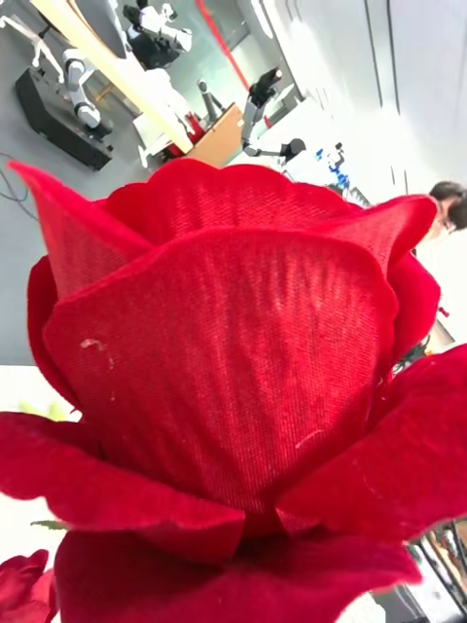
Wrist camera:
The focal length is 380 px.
camera-nearest of pixel (315,164) and pixel (422,60):
pixel (315,164)
camera-nearest of pixel (50,143) and pixel (233,62):
pixel (50,143)
camera-nearest of pixel (401,7) and pixel (333,22):
pixel (401,7)
